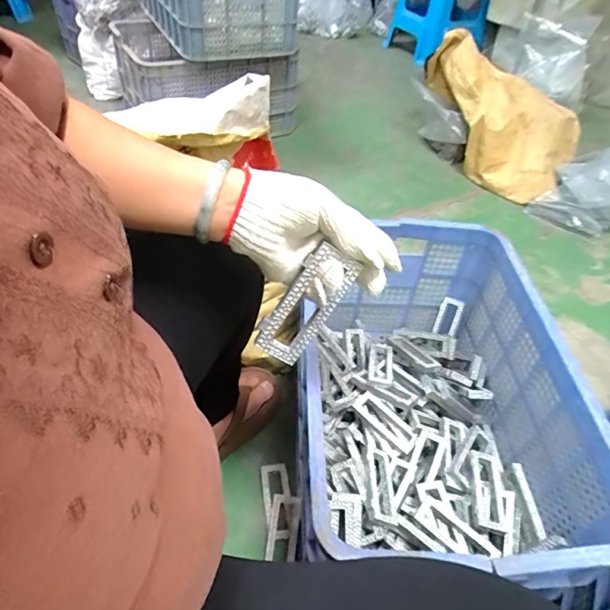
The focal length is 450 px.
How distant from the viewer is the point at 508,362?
0.73 meters

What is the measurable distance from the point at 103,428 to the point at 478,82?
144.0 centimetres

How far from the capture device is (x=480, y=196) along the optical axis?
1389 mm

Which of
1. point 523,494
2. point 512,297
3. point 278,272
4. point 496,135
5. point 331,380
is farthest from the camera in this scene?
point 496,135

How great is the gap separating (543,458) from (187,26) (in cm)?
121.7

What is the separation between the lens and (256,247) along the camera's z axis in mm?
352

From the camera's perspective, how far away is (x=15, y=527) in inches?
4.82

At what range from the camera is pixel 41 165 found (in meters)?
0.19

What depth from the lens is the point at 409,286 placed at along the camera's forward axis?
0.86m

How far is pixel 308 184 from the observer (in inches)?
13.74

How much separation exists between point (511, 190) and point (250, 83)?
99.2cm

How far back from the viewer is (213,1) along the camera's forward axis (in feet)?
3.72

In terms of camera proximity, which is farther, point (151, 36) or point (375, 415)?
point (151, 36)

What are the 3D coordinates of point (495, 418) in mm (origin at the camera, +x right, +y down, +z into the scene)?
(324, 193, 768)

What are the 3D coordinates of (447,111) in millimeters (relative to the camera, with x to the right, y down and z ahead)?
(449, -610, 1419)

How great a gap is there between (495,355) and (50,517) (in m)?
0.76

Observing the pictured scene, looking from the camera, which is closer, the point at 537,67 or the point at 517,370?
the point at 517,370

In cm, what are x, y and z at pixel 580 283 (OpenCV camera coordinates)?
(69.2, -5.3, 113.4)

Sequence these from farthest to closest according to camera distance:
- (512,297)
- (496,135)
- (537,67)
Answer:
1. (537,67)
2. (496,135)
3. (512,297)

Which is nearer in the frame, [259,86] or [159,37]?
[259,86]

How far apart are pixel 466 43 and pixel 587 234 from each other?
0.65 meters

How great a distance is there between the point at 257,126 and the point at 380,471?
1.821 feet

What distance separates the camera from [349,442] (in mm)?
740
